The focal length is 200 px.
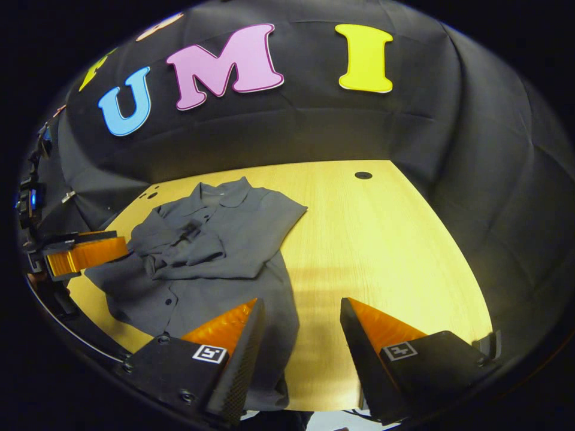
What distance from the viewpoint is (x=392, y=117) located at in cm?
46.9

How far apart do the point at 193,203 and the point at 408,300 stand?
23.88 inches

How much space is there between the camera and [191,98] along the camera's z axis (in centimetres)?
43.9

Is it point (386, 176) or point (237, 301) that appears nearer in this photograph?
point (237, 301)

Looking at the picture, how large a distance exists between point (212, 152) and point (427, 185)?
0.821 metres

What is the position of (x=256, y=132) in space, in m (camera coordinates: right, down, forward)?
(-0.103, -0.308, 0.570)

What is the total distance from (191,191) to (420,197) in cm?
73.3

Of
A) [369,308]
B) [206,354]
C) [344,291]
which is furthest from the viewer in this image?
[344,291]

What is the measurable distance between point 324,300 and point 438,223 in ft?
1.012

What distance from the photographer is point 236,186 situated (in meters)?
0.552

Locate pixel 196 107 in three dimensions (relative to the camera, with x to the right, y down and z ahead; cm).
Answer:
(-29.6, -39.4, 47.2)

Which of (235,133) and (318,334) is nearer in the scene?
(318,334)

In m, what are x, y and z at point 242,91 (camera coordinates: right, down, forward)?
(-0.136, -0.410, 0.439)

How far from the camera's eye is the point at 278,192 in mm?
494

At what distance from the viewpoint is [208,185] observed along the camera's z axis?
59.1 cm

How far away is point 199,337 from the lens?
78mm

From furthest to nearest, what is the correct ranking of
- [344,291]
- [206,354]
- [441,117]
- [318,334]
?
1. [441,117]
2. [344,291]
3. [318,334]
4. [206,354]

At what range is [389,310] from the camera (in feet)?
0.689

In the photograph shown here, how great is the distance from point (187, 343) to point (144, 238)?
378 millimetres

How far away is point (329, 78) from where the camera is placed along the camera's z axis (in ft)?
1.292

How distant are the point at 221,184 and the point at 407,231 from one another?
1.811 ft

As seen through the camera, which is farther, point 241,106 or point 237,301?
point 241,106

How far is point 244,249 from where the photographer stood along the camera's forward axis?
334 millimetres
